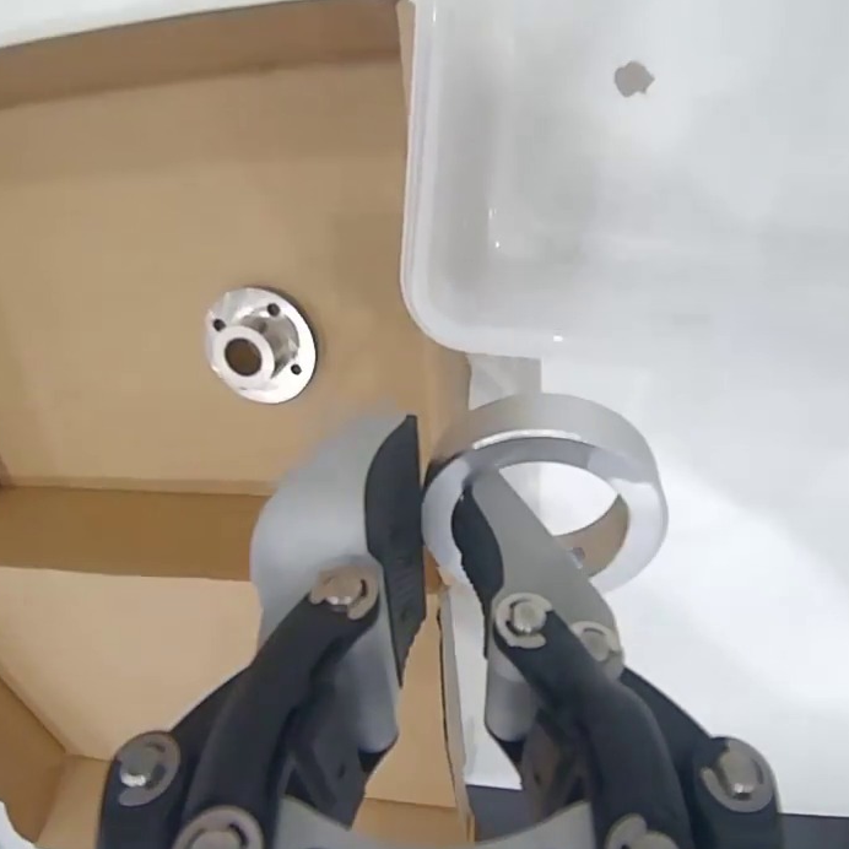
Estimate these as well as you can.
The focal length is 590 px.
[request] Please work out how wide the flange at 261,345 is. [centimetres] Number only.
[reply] 5.1
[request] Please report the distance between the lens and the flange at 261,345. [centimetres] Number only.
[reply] 26.4
